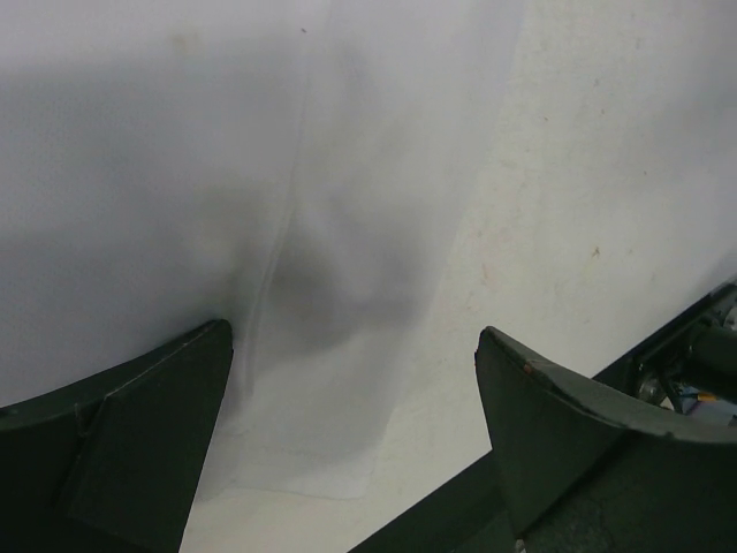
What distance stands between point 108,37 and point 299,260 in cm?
8.3

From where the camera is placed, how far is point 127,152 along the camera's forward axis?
11.9cm

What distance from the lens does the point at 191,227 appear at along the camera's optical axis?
135 mm

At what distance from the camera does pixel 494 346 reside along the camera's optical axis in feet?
0.412

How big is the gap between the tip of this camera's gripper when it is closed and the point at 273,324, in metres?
0.030

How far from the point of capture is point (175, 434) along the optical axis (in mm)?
108

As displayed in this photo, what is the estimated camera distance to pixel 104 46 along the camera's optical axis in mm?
110

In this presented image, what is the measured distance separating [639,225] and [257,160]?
0.891ft

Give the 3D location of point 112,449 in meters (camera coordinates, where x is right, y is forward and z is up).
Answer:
(-0.047, 0.082, -0.031)

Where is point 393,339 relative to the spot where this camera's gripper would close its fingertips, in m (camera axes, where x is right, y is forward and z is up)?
(0.017, 0.050, -0.008)

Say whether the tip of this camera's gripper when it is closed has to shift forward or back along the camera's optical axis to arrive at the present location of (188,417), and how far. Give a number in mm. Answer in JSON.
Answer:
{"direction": "back", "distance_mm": 33}

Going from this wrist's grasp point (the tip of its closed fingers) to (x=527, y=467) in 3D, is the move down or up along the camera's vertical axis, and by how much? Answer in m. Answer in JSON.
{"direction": "down", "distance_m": 0.024}

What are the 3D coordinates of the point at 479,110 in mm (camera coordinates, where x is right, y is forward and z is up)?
(47, 186, 71)

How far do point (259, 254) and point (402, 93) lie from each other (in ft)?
0.252

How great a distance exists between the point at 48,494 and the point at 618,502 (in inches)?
3.27

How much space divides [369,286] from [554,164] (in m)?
0.120

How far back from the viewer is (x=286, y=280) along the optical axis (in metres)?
0.159

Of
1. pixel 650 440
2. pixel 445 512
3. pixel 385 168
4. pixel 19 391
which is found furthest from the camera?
pixel 445 512

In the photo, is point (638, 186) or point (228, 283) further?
point (638, 186)

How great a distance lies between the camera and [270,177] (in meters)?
0.144

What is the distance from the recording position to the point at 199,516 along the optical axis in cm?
16.9

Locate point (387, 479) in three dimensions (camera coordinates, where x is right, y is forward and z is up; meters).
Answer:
(0.011, 0.230, -0.101)

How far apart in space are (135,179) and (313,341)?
0.085 metres

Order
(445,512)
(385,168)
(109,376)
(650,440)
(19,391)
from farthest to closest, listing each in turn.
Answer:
(445,512) → (385,168) → (19,391) → (109,376) → (650,440)

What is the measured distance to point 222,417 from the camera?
162mm

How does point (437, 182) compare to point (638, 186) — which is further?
point (638, 186)
